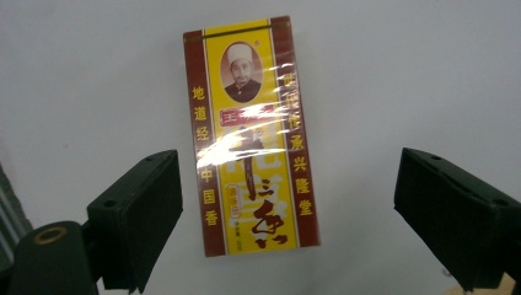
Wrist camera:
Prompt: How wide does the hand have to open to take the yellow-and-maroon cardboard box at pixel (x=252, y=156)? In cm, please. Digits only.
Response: 5.6

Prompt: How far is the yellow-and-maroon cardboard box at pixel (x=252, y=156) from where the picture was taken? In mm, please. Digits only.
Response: 136

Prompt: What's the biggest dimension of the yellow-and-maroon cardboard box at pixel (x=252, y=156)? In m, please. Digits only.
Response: 0.117

